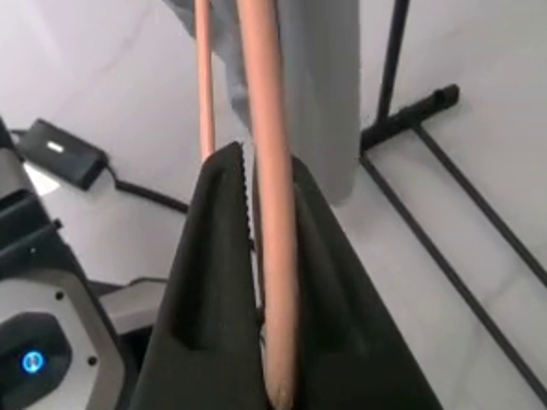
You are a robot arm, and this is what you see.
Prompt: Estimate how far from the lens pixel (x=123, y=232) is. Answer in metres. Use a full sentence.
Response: Pixel (x=123, y=232) appears at a camera distance of 1.29 m.

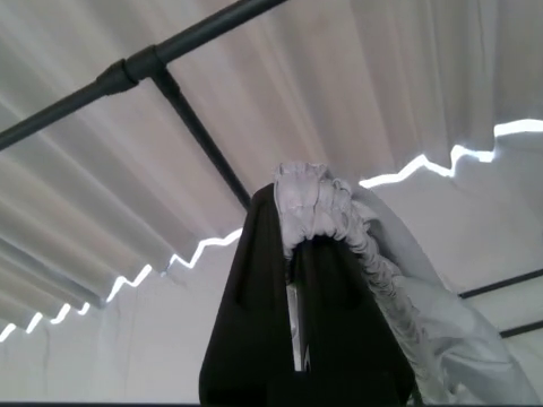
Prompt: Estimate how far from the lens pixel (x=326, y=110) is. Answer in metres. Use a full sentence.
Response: Pixel (x=326, y=110) appears at a camera distance of 1.34 m.

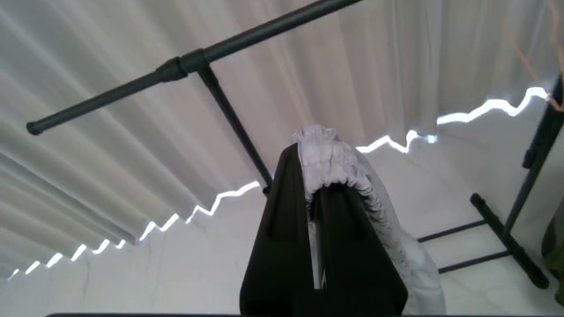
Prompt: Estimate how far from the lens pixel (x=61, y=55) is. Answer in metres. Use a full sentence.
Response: Pixel (x=61, y=55) appears at a camera distance of 1.03 m.

